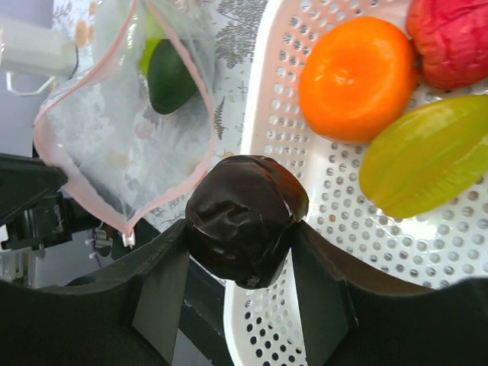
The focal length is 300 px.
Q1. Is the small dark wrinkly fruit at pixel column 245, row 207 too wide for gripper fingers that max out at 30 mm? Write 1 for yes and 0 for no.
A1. 1

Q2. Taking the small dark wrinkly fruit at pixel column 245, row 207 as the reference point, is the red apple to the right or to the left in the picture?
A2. Right.

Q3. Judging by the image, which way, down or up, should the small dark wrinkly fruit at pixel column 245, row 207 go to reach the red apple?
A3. Up.

